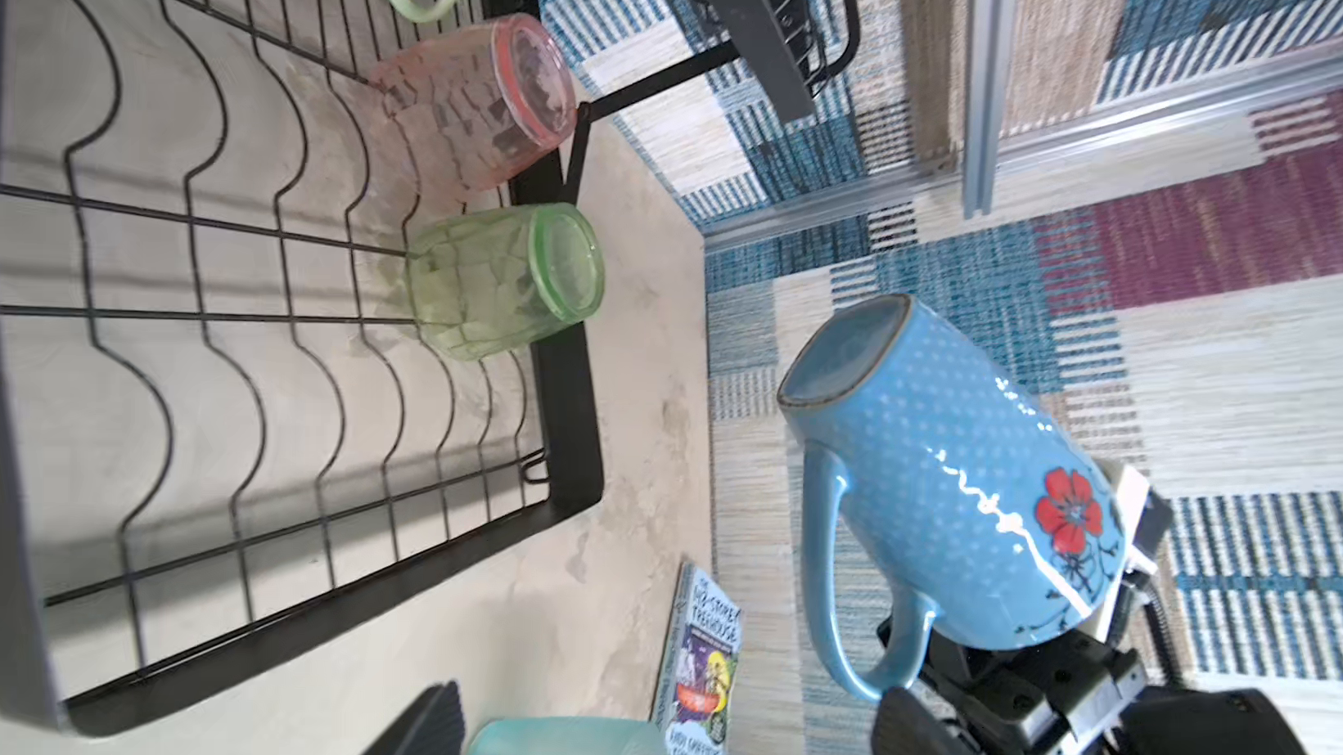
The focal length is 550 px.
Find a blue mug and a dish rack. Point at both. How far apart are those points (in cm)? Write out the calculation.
Blue mug: pixel (973, 501), depth ≈ 16.6 cm
Dish rack: pixel (236, 467), depth ≈ 24.5 cm
Difference across the image ≈ 28.5 cm
Depth difference = 24.5 − 16.6 = 7.9 cm
Total distance = √(difference across the image² + depth difference²) = √(28.5² + 7.9²) = 29.6 cm
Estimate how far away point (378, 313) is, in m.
0.31
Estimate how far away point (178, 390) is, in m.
0.23
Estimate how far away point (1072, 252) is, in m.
0.68
